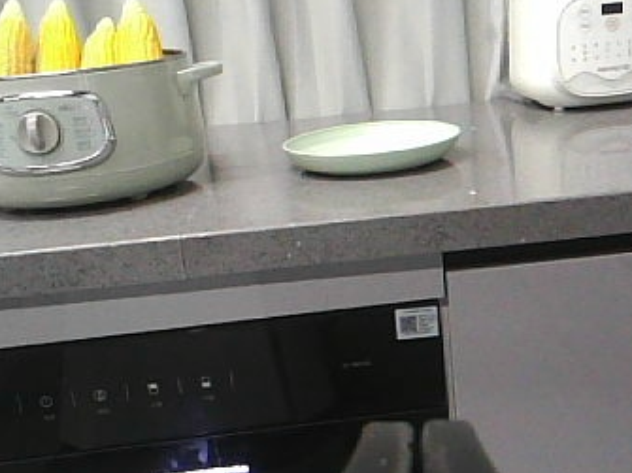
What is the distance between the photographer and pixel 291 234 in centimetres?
81.4

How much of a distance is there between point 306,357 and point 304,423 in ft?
0.21

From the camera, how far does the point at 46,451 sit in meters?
0.91

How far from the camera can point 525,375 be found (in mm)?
856

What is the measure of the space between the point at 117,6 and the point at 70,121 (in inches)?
20.64

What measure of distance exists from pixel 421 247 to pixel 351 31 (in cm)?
63.9

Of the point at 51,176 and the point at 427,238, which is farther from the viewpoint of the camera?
the point at 51,176

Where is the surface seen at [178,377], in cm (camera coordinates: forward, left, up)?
(85.9, 12.2, -12.8)

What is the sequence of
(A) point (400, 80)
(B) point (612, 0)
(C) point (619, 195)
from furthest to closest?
(A) point (400, 80) > (B) point (612, 0) > (C) point (619, 195)

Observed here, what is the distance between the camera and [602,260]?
814 millimetres

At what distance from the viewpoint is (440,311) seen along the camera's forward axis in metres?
0.84

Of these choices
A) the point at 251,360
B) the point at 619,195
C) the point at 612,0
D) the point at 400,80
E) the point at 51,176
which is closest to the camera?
the point at 619,195

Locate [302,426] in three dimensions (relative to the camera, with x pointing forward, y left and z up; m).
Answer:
(0.871, 0.012, -0.178)

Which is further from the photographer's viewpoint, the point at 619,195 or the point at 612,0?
the point at 612,0

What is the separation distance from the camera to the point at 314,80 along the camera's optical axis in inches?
55.58

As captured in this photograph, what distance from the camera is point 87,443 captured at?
905 millimetres

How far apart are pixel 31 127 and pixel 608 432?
612 mm

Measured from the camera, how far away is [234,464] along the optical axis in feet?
2.87

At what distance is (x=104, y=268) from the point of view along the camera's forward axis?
0.82 metres

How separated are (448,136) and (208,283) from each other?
32.0 cm

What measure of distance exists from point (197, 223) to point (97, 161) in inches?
5.29

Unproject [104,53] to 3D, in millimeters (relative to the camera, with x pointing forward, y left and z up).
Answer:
(1067, 229, 200)

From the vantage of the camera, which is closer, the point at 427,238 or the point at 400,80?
the point at 427,238
